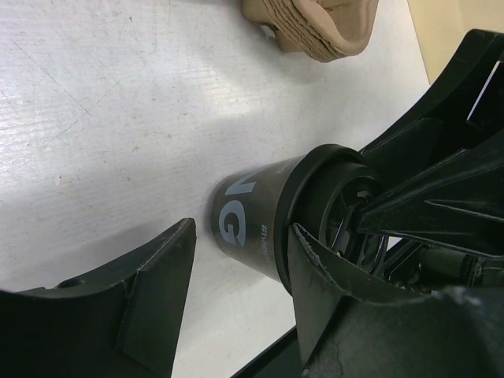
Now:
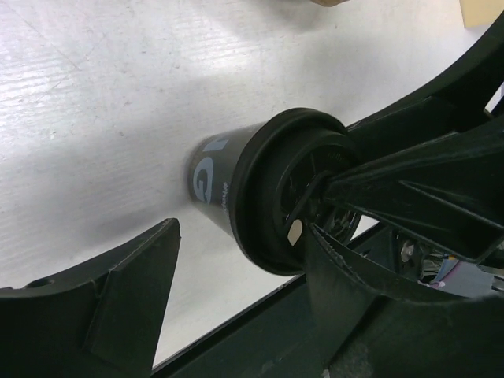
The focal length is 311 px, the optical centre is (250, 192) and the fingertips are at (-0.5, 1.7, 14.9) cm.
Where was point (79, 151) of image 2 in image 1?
[84, 197]
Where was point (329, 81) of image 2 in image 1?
[322, 130]
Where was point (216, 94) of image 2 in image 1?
[221, 140]
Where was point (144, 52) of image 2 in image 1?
[154, 99]
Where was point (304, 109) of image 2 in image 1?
[333, 144]
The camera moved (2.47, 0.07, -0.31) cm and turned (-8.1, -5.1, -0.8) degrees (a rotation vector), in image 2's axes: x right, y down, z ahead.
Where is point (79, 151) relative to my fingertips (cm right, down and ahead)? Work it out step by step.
In image 1: (84, 197)
Lens distortion: small
With the camera's turn undone = (84, 197) rotated by (8.1, 5.1, 0.8) degrees = (117, 151)
Disparity in x = 117 - 79 = 38 px
Pixels from centre = 117 - 250 = -133 px
Depth = (focal length × move right - pixels from centre × move ahead) / disparity = (311 × 2.47 - (-133) × (-0.31)) / 38 = (768.17 - 41.23) / 38 = 726.94 / 38 = 19.1 cm
Right of the camera = (x - centre x) × depth / focal length = (79 - 250) × 19.1 / 311 = -10.5 cm
Down from the camera = (y - centre y) × depth / focal length = (151 - 192) × 19.1 / 311 = -2.5 cm
From the fingertips = (right, down, depth) - fingertips = (-10.5, -2.5, 19.1) - (-0.5, 1.7, 14.9) = (-10.0, -4.2, 4.2) cm
Between the fingers? no
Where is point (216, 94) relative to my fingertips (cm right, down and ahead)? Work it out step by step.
In image 1: (221, 140)
Lens distortion: small
With the camera's turn undone = (221, 140) rotated by (8.1, 5.1, 0.8) degrees = (249, 93)
Disparity in x = 249 - 216 = 33 px
Pixels from centre = 249 - 250 = -1 px
Depth = (focal length × move right - pixels from centre × move ahead) / disparity = (311 × 2.47 - (-1) × (-0.31)) / 33 = (768.17 - 0.31) / 33 = 767.86 / 33 = 23.3 cm
Right of the camera = (x - centre x) × depth / focal length = (216 - 250) × 23.3 / 311 = -2.5 cm
Down from the camera = (y - centre y) × depth / focal length = (94 - 192) × 23.3 / 311 = -7.3 cm
From the fingertips = (right, down, depth) - fingertips = (-2.5, -7.3, 23.3) - (-0.5, 1.7, 14.9) = (-2.0, -9.0, 8.4) cm
Between the fingers? no
